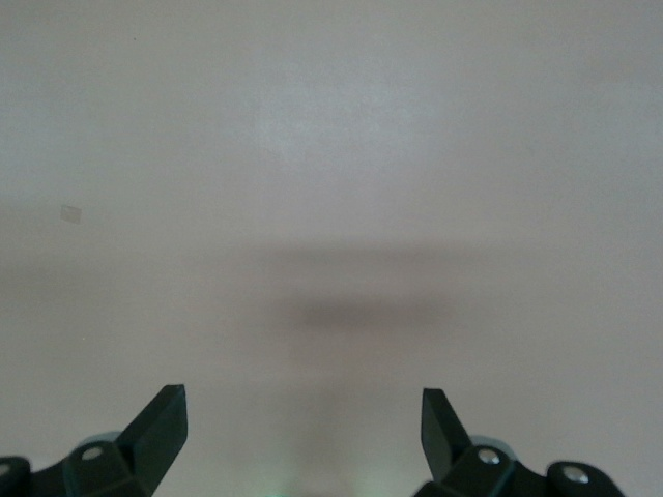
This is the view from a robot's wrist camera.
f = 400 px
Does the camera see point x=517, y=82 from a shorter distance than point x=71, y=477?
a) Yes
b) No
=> b) No
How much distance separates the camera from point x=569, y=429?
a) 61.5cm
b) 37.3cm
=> a) 61.5cm
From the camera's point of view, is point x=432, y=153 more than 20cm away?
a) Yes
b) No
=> a) Yes
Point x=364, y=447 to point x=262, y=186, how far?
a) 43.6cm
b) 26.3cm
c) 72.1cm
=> a) 43.6cm
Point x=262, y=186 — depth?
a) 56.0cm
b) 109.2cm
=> a) 56.0cm
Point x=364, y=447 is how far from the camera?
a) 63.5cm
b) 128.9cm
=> a) 63.5cm
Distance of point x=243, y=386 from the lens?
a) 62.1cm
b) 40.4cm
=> a) 62.1cm
